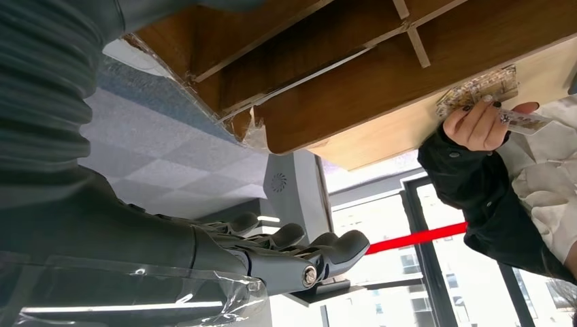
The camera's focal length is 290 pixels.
camera to pixel (415, 76) distance pls
Round it. Don't use digits.
Answer: fourteen centimetres
Determine whether pixel (97, 104) is positioned farther from the camera than pixel (242, 182).
Answer: no
how far between pixel (226, 197) and pixel (97, 104)
Round it. Don't use digits.
Answer: one hundred eighty-five centimetres
Say the depth of pixel (365, 192). Round it. Don't use digits.
Answer: three hundred sixty-two centimetres
Please tell me the depth of pixel (308, 187) as seen from the camera. Round it. Don't use digits.
Answer: one hundred forty-two centimetres
Less than 400 centimetres from the camera: is that where pixel (226, 197) is?
Answer: yes
How far away from the viewer does pixel (253, 188) sit? Round it. Don't use digits.
Answer: three hundred three centimetres
